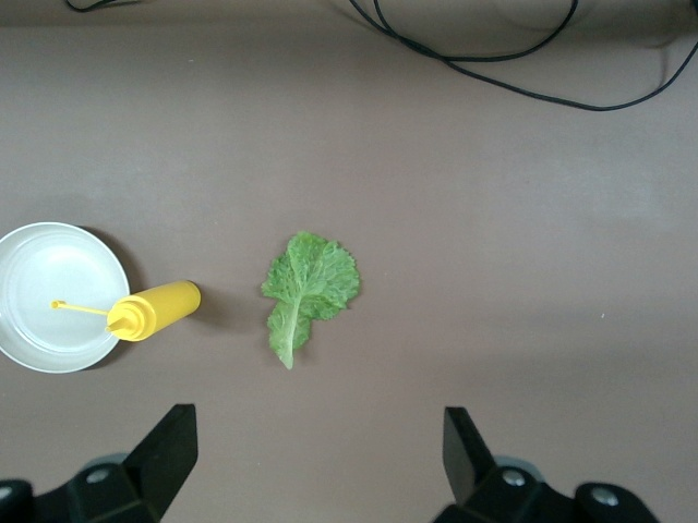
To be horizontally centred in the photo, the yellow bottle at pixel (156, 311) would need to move right.
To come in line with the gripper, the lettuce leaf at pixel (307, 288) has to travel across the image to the right.
